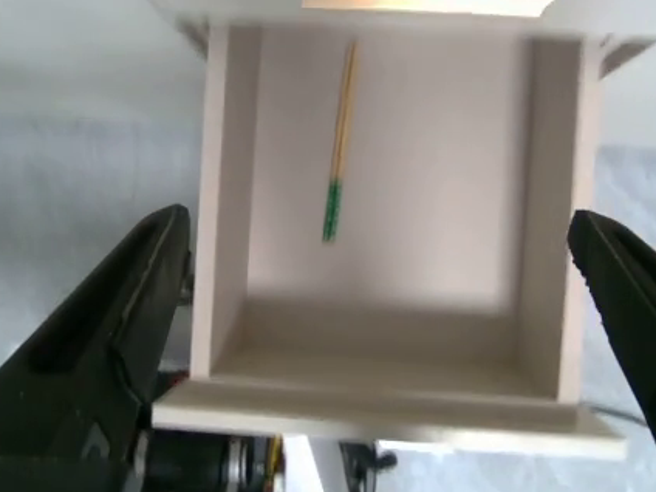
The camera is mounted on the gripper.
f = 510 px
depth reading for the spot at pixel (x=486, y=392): 0.462 meters
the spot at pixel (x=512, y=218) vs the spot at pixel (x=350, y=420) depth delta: 0.132 meters
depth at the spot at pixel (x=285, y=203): 0.572 meters
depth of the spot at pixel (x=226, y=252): 0.508 meters
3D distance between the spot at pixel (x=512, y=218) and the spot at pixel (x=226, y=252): 0.309 meters
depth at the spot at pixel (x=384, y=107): 0.547 meters
